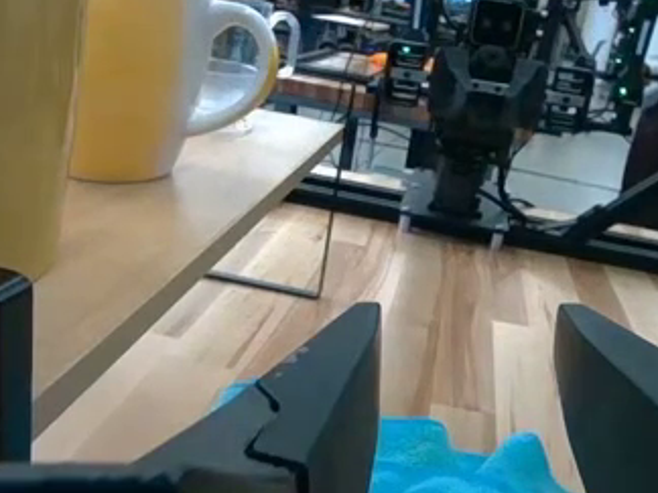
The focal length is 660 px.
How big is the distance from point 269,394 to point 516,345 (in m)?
0.48

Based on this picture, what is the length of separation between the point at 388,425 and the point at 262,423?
0.33 m

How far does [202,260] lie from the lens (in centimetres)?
26.1

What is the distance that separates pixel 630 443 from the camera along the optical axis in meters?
0.07

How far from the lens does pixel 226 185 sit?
33.3cm

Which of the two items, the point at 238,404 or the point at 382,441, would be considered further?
the point at 382,441

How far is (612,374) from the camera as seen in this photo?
0.259 feet

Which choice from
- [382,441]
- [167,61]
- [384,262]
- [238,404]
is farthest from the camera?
[384,262]

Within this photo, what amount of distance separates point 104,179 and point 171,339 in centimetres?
19.1

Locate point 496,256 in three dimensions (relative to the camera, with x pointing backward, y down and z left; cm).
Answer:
(-70.7, 1.1, -18.4)

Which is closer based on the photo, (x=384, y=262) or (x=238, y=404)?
(x=238, y=404)

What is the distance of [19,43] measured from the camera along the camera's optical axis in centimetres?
18.3

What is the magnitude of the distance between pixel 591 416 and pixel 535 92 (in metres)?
0.53

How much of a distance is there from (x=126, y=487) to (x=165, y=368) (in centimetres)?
42.0

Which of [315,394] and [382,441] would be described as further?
[382,441]

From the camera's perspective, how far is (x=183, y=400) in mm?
413

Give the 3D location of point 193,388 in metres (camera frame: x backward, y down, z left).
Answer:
(-0.425, 0.088, 0.082)

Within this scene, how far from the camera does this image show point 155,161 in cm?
31.8

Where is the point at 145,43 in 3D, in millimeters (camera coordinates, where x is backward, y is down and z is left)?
(-280, -84, 75)

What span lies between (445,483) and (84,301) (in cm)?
20.4

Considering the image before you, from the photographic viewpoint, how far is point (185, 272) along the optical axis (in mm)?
247

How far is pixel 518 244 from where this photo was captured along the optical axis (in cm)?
74.6

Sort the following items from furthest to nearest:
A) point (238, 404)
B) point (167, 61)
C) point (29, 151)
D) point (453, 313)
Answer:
point (453, 313) > point (167, 61) > point (29, 151) > point (238, 404)
